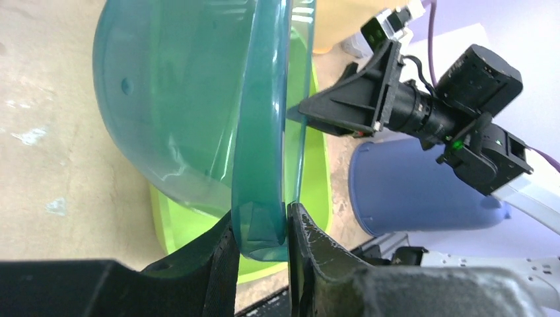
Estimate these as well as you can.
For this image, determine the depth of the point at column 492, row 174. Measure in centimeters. I'd say 31.7 cm.
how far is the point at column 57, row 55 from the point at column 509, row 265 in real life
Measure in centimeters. Roughly 66.0 cm in a straight line.
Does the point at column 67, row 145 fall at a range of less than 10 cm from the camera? No.
